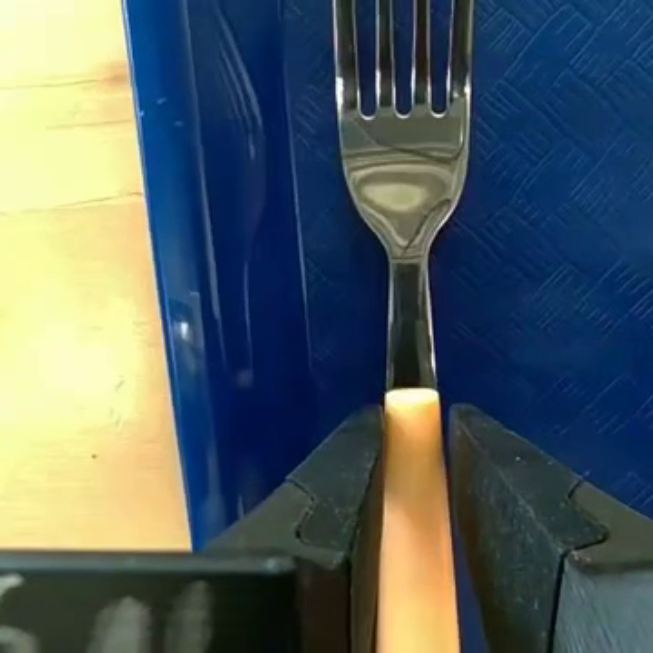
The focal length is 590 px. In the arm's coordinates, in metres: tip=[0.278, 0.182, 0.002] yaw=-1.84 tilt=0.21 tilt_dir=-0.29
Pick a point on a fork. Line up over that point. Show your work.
Fork: pixel (405, 164)
Going straight down, the gripper lands at: (422, 433)
Offset right in the picture ≈ -0.002 m
Offset up in the picture ≈ 0.050 m
Picture right, in the arm's axes = (cos(yaw), sin(yaw)) = (cos(-1.84), sin(-1.84)) = (-0.266, -0.964)
Picture up, in the arm's axes = (-sin(yaw), cos(yaw)) = (0.964, -0.266)
Move = offset right * picture right + offset up * picture up = -0.002 * (-0.266, -0.964) + 0.050 * (0.964, -0.266) = (0.049, -0.011) m
New position = tip + move = (0.278, 0.182) + (0.049, -0.011) = (0.327, 0.171) m
Length of the move = sqrt(0.049^2 + (-0.011)^2) = 0.050 m
Lined up before moving (within 0.02 m)? 0.050 >= 0.02, so no
